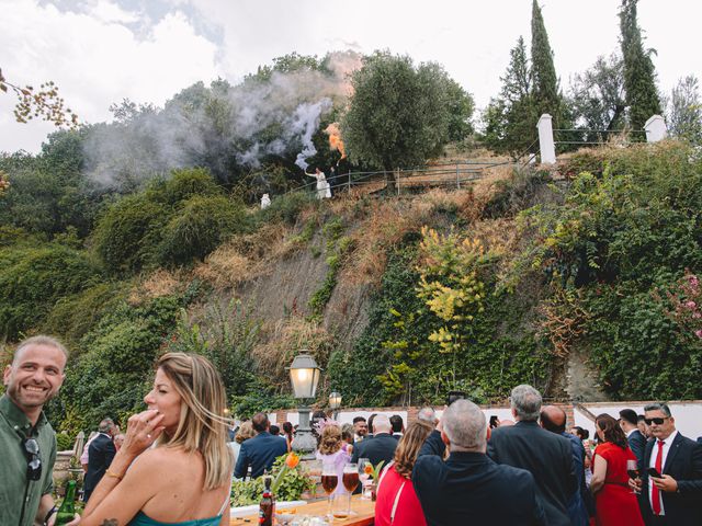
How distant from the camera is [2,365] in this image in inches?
834

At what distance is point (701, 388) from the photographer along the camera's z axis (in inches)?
331

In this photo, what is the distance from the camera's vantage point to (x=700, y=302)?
8656 millimetres

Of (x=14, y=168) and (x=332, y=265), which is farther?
(x=14, y=168)

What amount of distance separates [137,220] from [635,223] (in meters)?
20.3

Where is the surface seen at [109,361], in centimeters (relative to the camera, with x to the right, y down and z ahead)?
(-836, 339, 1778)

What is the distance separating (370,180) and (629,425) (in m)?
21.2

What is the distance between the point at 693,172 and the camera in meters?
10.6

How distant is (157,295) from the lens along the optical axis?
20.3 m

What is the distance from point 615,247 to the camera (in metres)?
10.5

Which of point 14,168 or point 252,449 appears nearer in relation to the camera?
point 252,449

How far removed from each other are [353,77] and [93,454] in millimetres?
18126

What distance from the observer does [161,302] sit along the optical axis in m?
19.7

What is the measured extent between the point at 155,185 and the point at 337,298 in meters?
15.0

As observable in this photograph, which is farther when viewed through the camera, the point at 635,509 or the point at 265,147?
the point at 265,147

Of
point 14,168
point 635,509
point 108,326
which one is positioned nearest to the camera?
point 635,509

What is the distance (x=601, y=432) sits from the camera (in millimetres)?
4715

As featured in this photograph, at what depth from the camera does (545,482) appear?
3598 mm

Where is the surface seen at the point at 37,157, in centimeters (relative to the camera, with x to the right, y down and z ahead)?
(-2619, -885, 4303)

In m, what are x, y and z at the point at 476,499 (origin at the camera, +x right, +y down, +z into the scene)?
(0.67, 1.27, 2.76)

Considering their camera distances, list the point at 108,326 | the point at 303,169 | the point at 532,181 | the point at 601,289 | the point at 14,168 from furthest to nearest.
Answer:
1. the point at 14,168
2. the point at 303,169
3. the point at 108,326
4. the point at 532,181
5. the point at 601,289

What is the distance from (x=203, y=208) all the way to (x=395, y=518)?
66.7 feet

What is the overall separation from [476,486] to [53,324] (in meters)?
23.8
